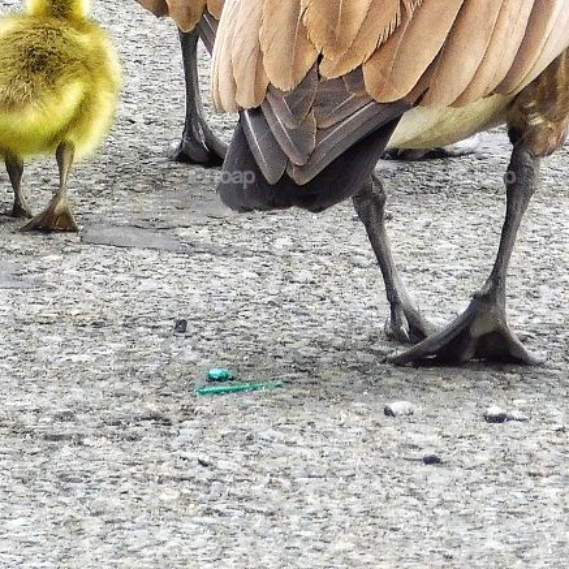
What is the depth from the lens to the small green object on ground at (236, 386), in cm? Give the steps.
Edges: (194, 390), (283, 382)
Real size parallel to the image plane ≈ 11.6 cm
Size in the image = √((283 - 194)² + (390 - 382)²) = 89 px
Focal length ≈ 5200 px
Distance = focal length · real size / size in the image = 5200 · 11.6 / 89 = 677.8 cm
